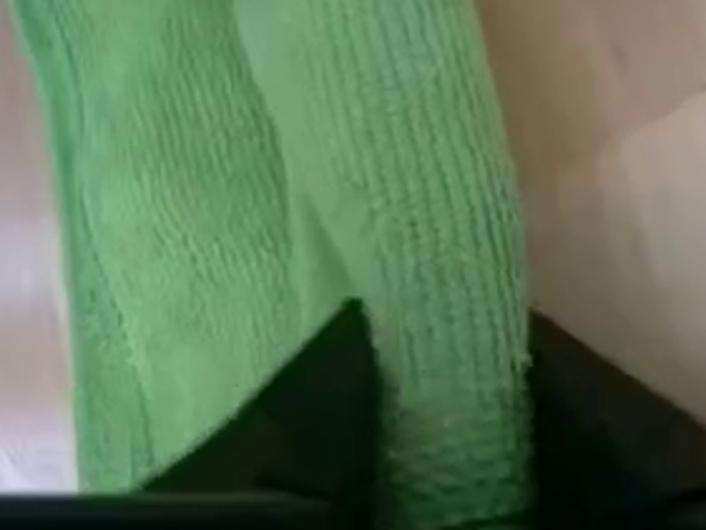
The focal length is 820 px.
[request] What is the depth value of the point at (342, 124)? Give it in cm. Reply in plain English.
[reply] Measured from the camera, the point at (342, 124) is 10.4 cm away.
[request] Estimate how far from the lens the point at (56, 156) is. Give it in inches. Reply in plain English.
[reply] The point at (56, 156) appears at a camera distance of 6.4 in.
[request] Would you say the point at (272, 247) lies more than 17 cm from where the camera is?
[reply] No
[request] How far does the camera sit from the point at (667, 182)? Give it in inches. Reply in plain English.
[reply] The point at (667, 182) lies at roughly 4.0 in from the camera.
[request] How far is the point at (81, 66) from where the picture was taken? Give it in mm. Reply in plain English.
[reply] The depth of the point at (81, 66) is 157 mm.
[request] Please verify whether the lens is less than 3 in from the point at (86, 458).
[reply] No
